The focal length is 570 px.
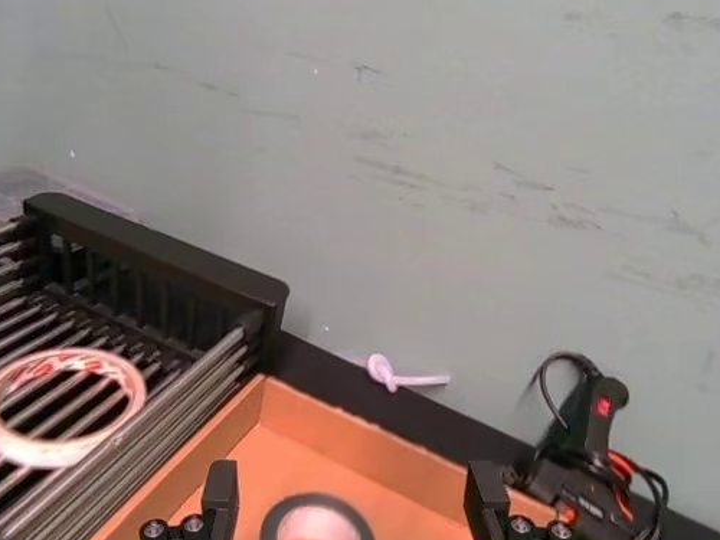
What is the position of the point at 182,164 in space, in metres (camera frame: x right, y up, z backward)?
(-0.150, 0.088, -0.479)

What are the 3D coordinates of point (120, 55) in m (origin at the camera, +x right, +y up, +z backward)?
(-0.197, 0.176, -0.466)

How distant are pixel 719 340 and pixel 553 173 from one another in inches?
5.70

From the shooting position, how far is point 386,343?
455 mm

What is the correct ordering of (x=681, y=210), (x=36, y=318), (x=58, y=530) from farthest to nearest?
(x=36, y=318)
(x=681, y=210)
(x=58, y=530)

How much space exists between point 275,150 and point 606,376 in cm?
28.5

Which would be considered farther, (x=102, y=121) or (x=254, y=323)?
(x=102, y=121)

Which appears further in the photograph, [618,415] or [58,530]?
[618,415]

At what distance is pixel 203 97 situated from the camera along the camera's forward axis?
0.446m

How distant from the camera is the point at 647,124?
33.3 cm

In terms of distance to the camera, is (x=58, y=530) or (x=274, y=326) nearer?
(x=58, y=530)

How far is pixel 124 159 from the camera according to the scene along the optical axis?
502 mm

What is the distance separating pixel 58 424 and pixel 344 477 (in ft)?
0.590

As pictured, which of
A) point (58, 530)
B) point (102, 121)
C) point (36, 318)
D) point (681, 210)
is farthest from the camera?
point (102, 121)

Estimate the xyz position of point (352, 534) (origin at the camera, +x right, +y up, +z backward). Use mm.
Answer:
(-4, -141, -293)

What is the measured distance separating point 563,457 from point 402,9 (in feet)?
0.965

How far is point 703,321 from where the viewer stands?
0.355m

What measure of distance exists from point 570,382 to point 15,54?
55.3cm

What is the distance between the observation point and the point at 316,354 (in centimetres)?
46.5

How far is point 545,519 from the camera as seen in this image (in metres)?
0.316

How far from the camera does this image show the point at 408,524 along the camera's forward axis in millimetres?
331

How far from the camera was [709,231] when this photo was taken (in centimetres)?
33.8

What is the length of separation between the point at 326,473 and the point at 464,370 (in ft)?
0.460
